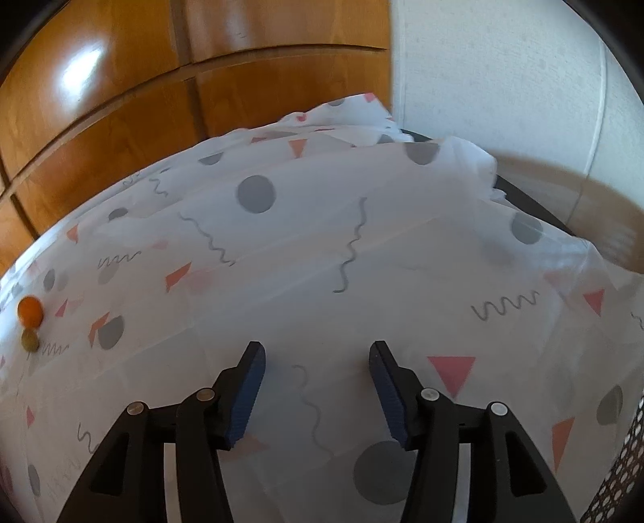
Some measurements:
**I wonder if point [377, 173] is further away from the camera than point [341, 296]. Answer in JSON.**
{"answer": true}

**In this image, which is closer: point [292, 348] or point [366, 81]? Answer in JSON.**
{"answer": "point [292, 348]"}

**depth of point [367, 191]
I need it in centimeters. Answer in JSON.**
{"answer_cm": 17.2}

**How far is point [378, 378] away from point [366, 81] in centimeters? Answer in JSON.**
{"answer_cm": 49.9}

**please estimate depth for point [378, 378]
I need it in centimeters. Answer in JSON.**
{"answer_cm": 9.7}

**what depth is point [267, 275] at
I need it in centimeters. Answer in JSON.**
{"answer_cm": 15.6}

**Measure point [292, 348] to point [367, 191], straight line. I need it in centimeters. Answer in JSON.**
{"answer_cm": 12.2}

